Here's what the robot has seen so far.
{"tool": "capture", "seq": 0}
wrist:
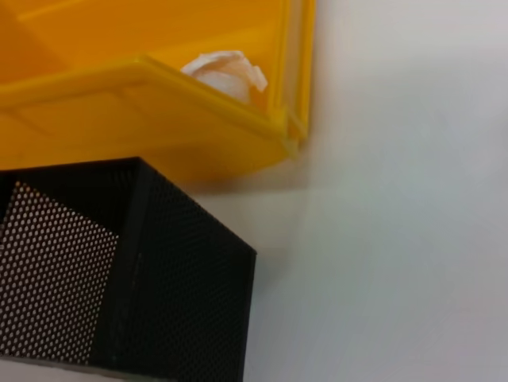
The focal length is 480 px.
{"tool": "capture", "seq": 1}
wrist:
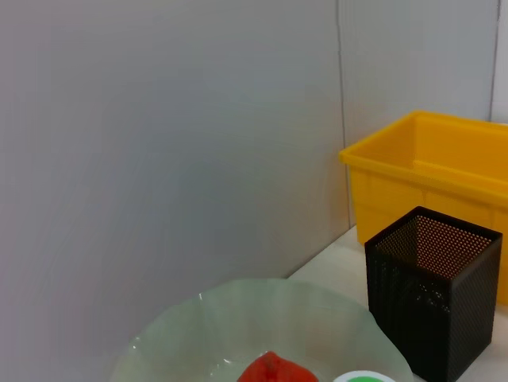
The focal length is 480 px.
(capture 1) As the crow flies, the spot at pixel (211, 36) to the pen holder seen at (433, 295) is 25 cm.
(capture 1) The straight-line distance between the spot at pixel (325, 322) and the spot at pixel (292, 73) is 23 cm.
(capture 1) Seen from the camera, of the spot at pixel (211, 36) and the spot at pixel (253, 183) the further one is the spot at pixel (253, 183).
